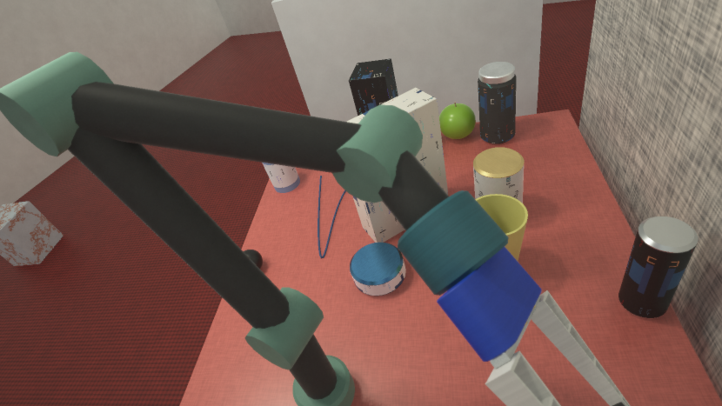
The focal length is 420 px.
**Question:** Guess how far pixel <376, 157> is from the lens. (Unit: m)
**Answer:** roughly 0.312m

**Question:** Of pixel <288, 108> and the can at <656, 265>, which lies nearer to the camera?
**Answer:** the can at <656, 265>

**Question:** Please tell me the depth of pixel <382, 236> as seen from the camera. (Unit: m)
**Answer:** roughly 0.709m

**Question:** For the log: distance between the can at <656, 265> and pixel <326, 345> (m)?
**Answer:** roughly 0.419m

**Question:** Need depth of pixel <225, 161> from the camera. (Unit: m)
**Answer:** roughly 2.436m

**Question:** What is the distance between the camera and pixel <326, 345> (m)?
**Answer:** roughly 0.597m

**Question:** Does the camera see pixel <357, 109> at a greater distance than pixel <533, 305>? Answer yes or no.
**Answer:** yes

**Question:** What's the spatial distance between pixel <376, 157> and pixel <533, 305> (m)?
**Answer:** roughly 0.161m

